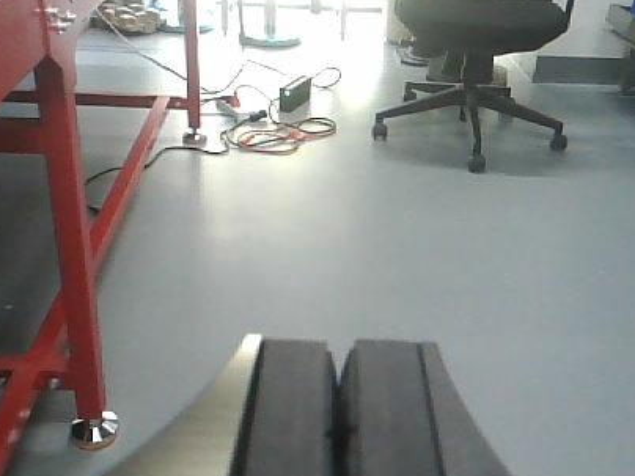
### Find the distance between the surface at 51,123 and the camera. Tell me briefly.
Its depth is about 3.6 ft.

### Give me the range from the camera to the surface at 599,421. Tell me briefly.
The depth is 5.0 ft.

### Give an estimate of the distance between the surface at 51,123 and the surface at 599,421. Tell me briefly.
3.7 ft or so.

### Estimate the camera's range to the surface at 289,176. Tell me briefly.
About 8.0 ft.

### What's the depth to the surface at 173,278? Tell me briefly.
5.9 ft, roughly.

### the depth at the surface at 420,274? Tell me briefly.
Approximately 6.4 ft.

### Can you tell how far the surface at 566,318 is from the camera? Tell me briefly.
Somewhere near 5.7 ft.

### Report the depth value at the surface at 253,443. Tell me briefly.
That's 0.3 ft.

